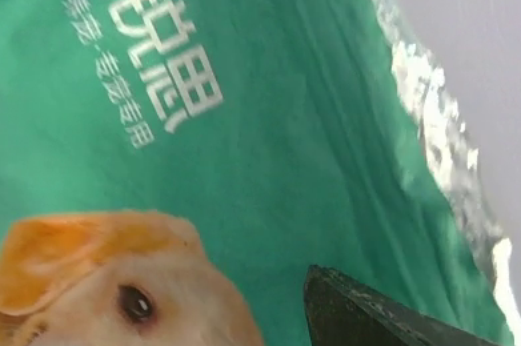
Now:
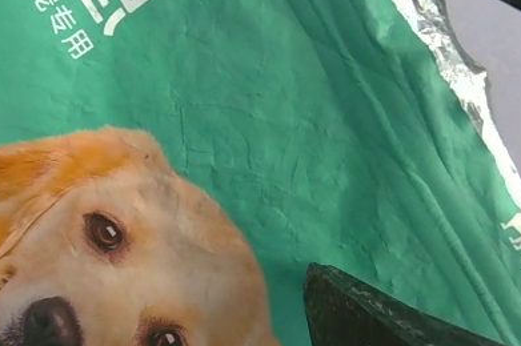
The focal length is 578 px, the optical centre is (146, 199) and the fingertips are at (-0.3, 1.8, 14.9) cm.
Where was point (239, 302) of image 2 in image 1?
out of view
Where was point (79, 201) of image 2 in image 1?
[117, 273]
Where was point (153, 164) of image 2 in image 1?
[190, 251]
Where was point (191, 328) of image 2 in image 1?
out of view
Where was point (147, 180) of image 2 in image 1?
[182, 264]
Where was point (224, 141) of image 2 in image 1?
[256, 243]
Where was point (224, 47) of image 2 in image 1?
[268, 162]
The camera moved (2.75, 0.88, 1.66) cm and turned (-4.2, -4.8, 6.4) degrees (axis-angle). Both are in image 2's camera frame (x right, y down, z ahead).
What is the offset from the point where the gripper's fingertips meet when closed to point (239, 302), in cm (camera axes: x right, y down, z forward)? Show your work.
Same point in image 1: out of view, so can't triangulate
Depth ≈ 15.1 cm
Right of the camera = (x − centre x) × depth / focal length = (239 − 146) × 15.1 / 578 = 2.4 cm
Down from the camera = (y − centre y) × depth / focal length = (302 − 199) × 15.1 / 578 = 2.7 cm
Offset = (right, down, depth) − fingertips = (2.4, 2.7, 15.1) − (-0.3, 1.8, 14.9) = (2.7, 0.9, 0.2) cm
Between the fingers? maybe
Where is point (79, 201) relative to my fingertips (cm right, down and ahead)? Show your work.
Same point in image 1: (117, 273)
Lens distortion: small
With the camera's turn undone = (117, 273) rotated by (4.2, 4.8, -6.4) degrees = (171, 230)
Parallax in x = 171 − 79 = 92 px
Pixels from centre = 171 − 146 = 25 px
Depth = (focal length × move right − pixels from centre × move ahead) / parallax = (578 × 2.75 − 25 × 1.66) / 92 = (1589.5 − 41.5) / 92 = 1548 / 92 = 16.8 cm
Right of the camera = (x − centre x) × depth / focal length = (79 − 146) × 16.8 / 578 = -1.9 cm
Down from the camera = (y − centre y) × depth / focal length = (201 − 199) × 16.8 / 578 = 0.1 cm
Offset = (right, down, depth) − fingertips = (-1.9, 0.1, 16.8) − (-0.3, 1.8, 14.9) = (-1.6, -1.7, 1.9) cm
Between the fingers? no
